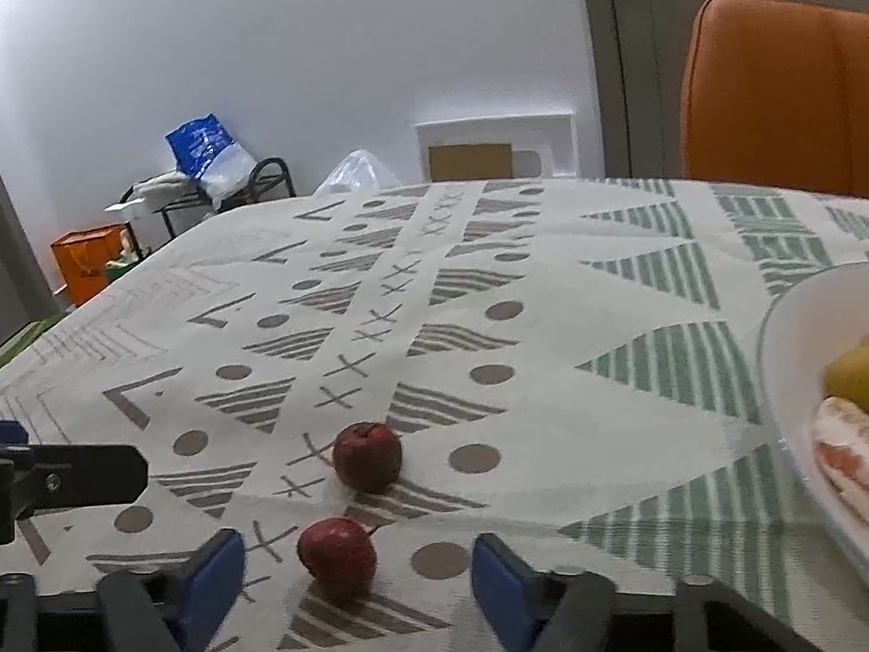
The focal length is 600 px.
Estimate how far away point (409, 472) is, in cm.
21.4
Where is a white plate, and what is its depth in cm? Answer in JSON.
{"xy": [829, 312], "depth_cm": 17.9}
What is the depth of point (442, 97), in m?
1.524
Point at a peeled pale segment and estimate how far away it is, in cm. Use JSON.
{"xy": [851, 461], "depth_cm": 13.4}
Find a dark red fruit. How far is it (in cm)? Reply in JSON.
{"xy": [367, 450], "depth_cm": 20.5}
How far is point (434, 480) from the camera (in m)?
0.207
